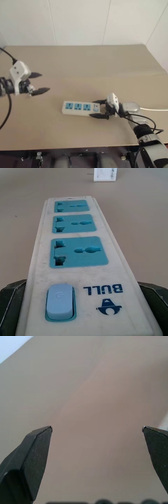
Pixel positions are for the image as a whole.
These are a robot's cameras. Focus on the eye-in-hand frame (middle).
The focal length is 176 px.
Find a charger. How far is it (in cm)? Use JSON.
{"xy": [105, 171], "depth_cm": 34.4}
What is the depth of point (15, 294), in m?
0.07
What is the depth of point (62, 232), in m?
0.13
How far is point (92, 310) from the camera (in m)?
0.07
